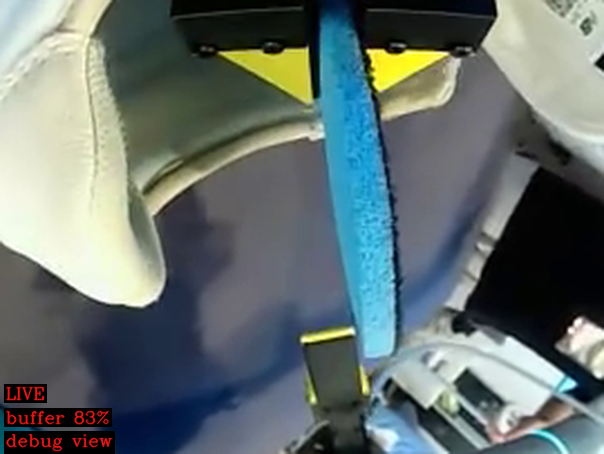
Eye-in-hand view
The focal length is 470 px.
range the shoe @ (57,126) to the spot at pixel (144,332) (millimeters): 243
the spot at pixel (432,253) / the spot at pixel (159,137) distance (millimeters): 578
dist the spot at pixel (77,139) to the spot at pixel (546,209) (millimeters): 951
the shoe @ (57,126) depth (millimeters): 69
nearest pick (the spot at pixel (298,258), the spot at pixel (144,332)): spot at pixel (144,332)
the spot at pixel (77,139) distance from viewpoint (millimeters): 70
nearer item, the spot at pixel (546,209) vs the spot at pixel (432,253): spot at pixel (432,253)
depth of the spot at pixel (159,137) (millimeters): 119
